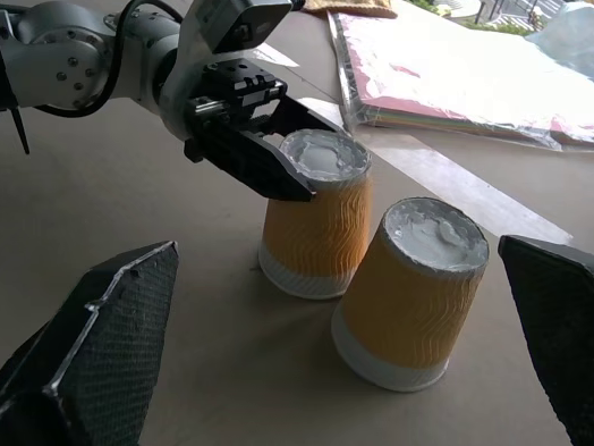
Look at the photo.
How much distance separates the camera from point (153, 74)?
1) 27.9 cm
2) 15.6 cm
3) 8.7 cm
1)
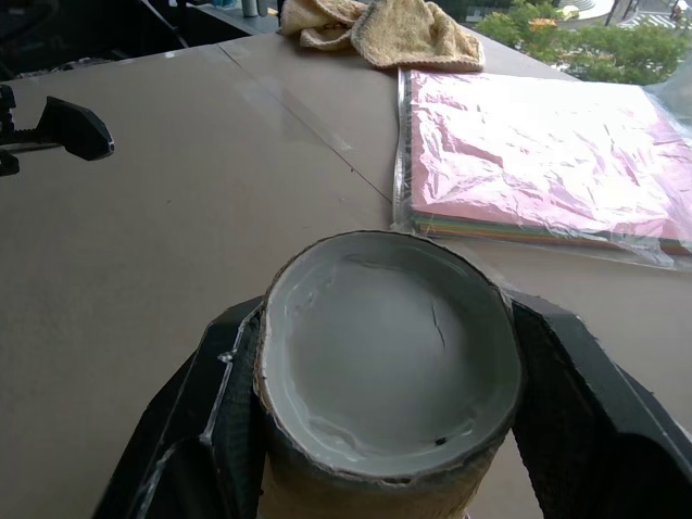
How much distance separates the camera from point (453, 102)?
1) 285.3 cm
2) 45.9 cm
3) 84.3 cm
4) 155.1 cm
2)
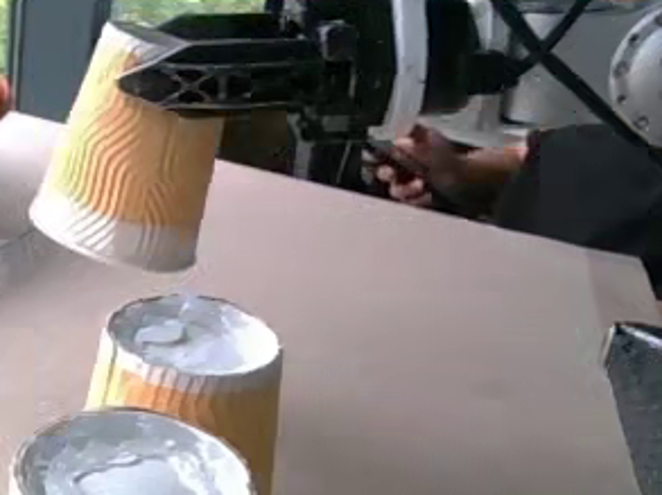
How much distance separates the camera from point (398, 120)?
1) 10.2 cm
2) 34.4 cm
3) 15.3 cm
4) 23.0 cm
2)
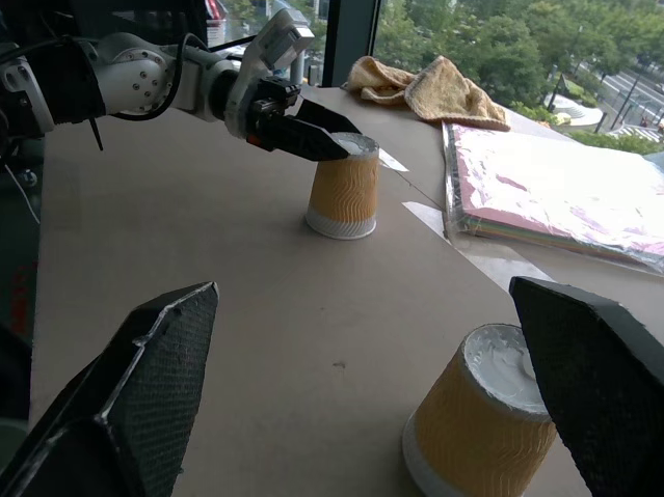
How much distance separates the camera from point (279, 205)?
1) 26.1 cm
2) 16.5 cm
3) 65.3 cm
4) 41.3 cm
4)
